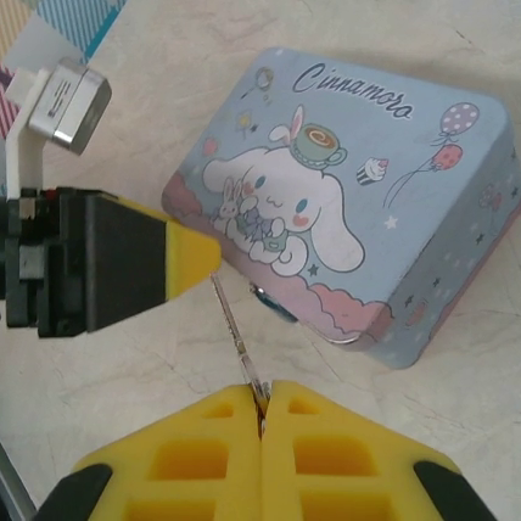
Next: overall length of the pale blue cartoon tin seen at (359, 189).
(a) 0.18 meters (b) 0.05 meters (c) 0.03 meters (d) 0.09 meters
a

width check, the pale blue cartoon tin seen at (359, 189) vs 0.3 meters: is it wider
(a) No (b) Yes
a

Please tell me the depth of the pale blue cartoon tin seen at (359, 189) as seen from the camera.
(a) 0.22 meters (b) 0.48 meters
a

